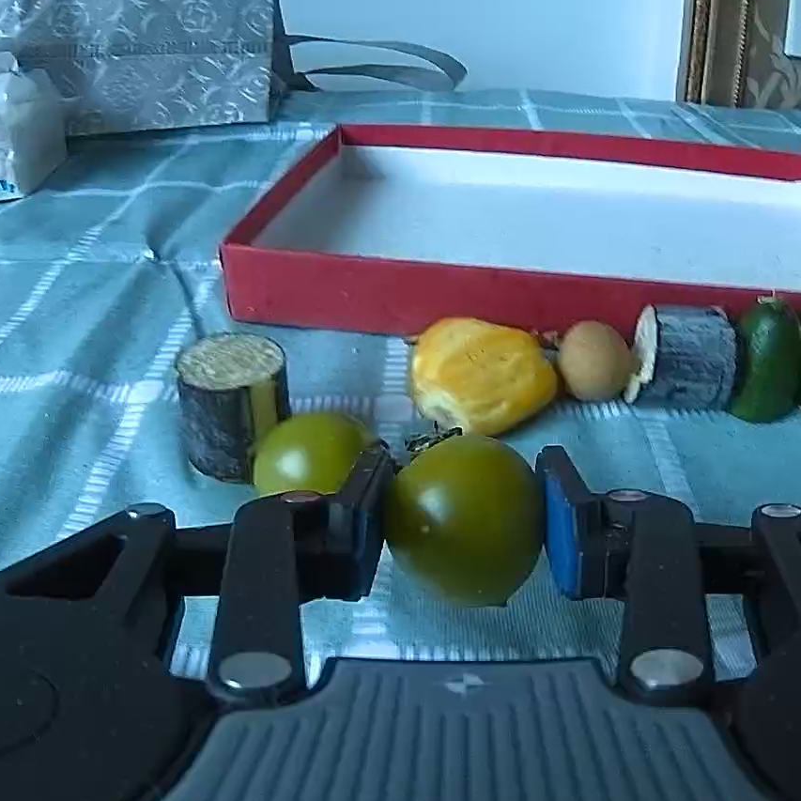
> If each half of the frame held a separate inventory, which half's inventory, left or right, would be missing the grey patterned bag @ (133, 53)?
Right
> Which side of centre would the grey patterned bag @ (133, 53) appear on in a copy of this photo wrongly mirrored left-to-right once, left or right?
Right
